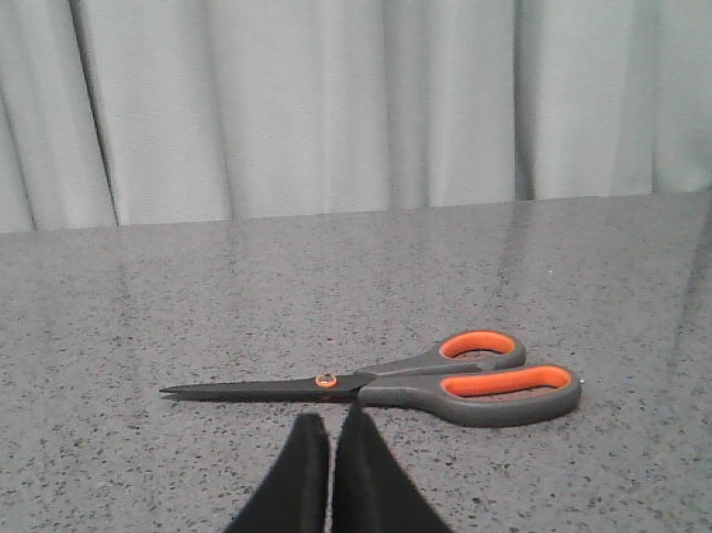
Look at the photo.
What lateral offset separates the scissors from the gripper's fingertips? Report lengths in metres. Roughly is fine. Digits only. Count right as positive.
0.07
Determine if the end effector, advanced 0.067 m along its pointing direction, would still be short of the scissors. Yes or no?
Yes
